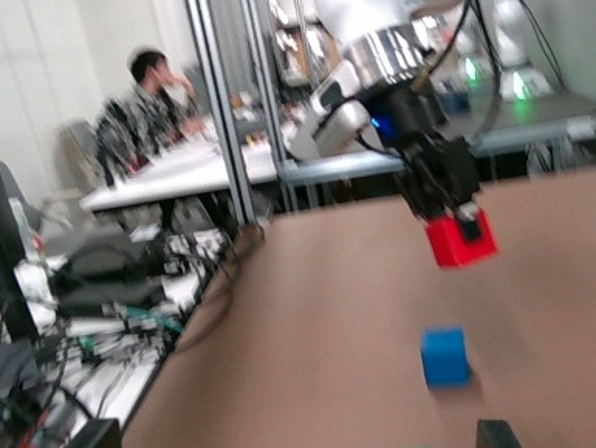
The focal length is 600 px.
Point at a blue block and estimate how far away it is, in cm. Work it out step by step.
Location: (443, 348)
Opposite edges: (442, 330), (446, 385)
Size in the image = √((446 − 442)² + (385 − 330)²) = 55 px
True size ≈ 6.3 cm
Depth = focal length × true size ÷ size in the image = 600 × 6.3 ÷ 55 = 68.7 cm
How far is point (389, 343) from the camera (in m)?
0.798
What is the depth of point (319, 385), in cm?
73.2
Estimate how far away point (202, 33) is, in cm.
131.2
